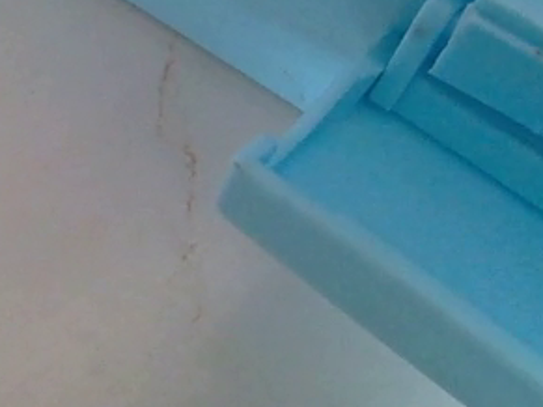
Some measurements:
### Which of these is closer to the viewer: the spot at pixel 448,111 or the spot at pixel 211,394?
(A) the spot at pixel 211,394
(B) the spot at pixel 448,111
B

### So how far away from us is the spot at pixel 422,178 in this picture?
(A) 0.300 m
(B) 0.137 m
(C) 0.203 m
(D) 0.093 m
D

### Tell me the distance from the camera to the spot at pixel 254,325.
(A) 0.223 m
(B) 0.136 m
B

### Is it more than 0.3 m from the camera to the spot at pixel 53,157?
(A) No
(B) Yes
A

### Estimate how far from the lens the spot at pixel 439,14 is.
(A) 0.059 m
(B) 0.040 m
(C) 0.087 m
C

